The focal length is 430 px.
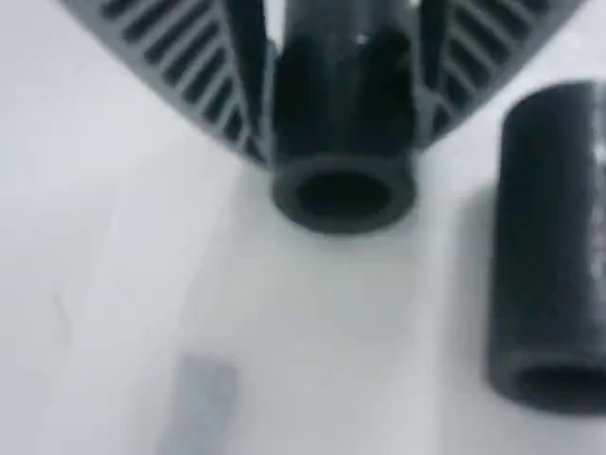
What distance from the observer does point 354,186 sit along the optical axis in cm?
13.1

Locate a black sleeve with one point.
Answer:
[343,142]

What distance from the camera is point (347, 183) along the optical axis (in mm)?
132
